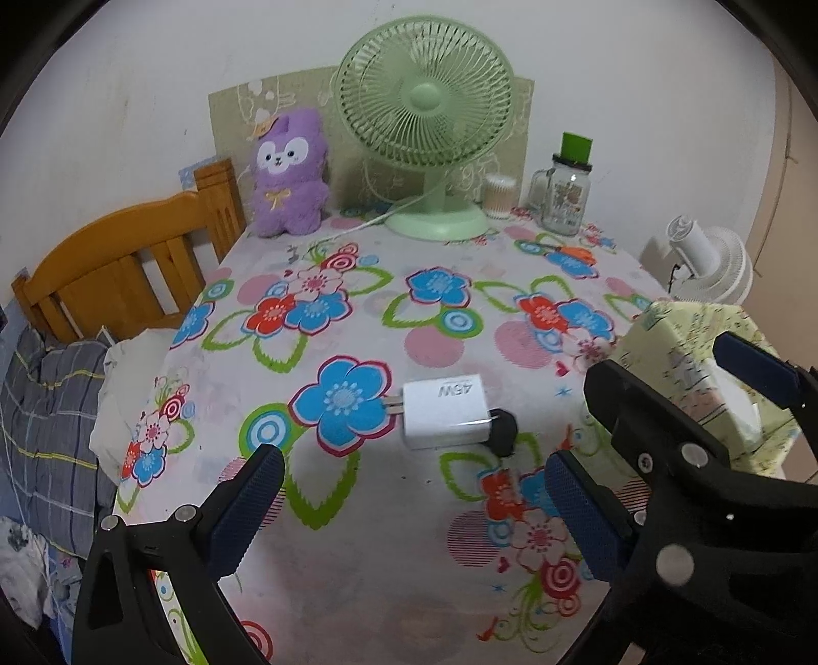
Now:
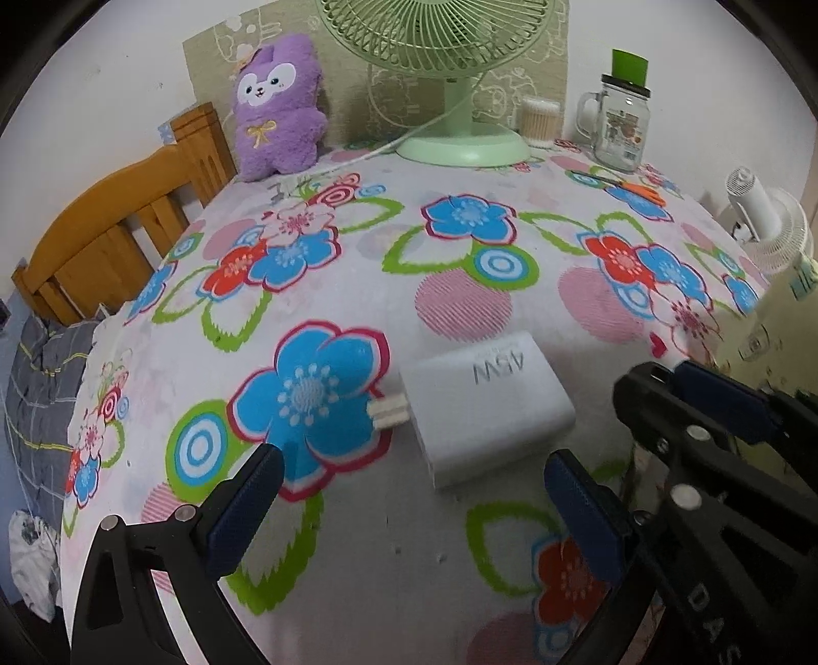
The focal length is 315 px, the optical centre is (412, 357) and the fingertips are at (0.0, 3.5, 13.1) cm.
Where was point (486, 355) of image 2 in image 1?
[448, 383]
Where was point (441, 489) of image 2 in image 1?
[425, 445]
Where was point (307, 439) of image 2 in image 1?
[346, 422]
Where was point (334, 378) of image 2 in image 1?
[360, 389]
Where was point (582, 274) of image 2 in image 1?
[512, 326]
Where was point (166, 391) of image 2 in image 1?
[232, 398]
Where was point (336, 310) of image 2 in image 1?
[354, 349]
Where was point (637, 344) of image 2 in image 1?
[546, 368]
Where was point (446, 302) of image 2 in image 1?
[423, 345]
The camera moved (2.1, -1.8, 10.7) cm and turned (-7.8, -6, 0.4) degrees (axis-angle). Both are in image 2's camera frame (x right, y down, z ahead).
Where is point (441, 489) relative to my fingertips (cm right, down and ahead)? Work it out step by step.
In image 1: (425, 445)
Lens distortion: small
With the camera's turn undone = (425, 445) rotated by (7.8, 6, -0.4) degrees = (458, 401)
Shift in y = 401 - 489 = -88 px
Pixels from centre = 401 - 357 = 44 px
Depth = (focal length * move down - pixels from centre * move ahead) / shift = (315 * (-1.8) - 44 * 10.7) / (-88) = (-567 - 470.8) / (-88) = -1037.8 / (-88) = 11.8 cm
Right of the camera ≈ 1.2 cm
Down from the camera ≈ 5.3 cm
From the fingertips = (right, down, depth) - fingertips = (1.2, 5.3, 11.8) - (0.0, 3.5, 13.1) = (1.2, 1.8, -1.3) cm
Is that point where the fingertips would close? maybe
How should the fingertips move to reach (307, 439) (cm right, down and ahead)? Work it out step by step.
In image 1: (346, 422)
Lens distortion: small
With the camera's turn undone = (346, 422) rotated by (7.8, 6, -0.4) degrees = (381, 378)
Shift in x = 381 - 307 = 74 px
Pixels from centre = 381 - 412 = -31 px
Depth = (focal length * move right - pixels from centre * move ahead) / shift = (315 * 2.1 - (-31) * 10.7) / 74 = (661.5 - (-331.7)) / 74 = 993.2 / 74 = 13.4 cm
Right of the camera ≈ -4.8 cm
Down from the camera ≈ 3.7 cm
From the fingertips = (right, down, depth) - fingertips = (-4.8, 3.7, 13.4) - (0.0, 3.5, 13.1) = (-4.8, 0.2, 0.3) cm
Is that point where the fingertips would close? maybe
